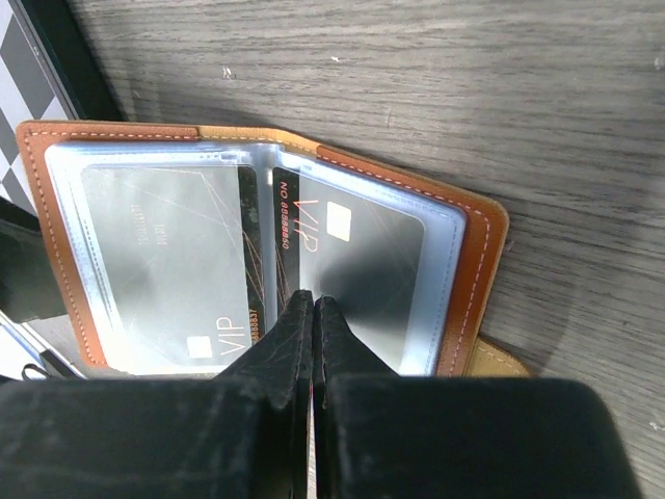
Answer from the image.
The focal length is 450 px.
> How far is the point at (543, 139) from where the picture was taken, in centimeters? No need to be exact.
10 cm
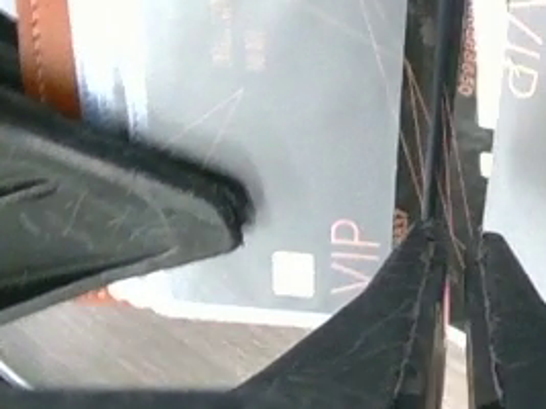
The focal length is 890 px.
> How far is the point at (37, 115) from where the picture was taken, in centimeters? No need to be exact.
18 cm
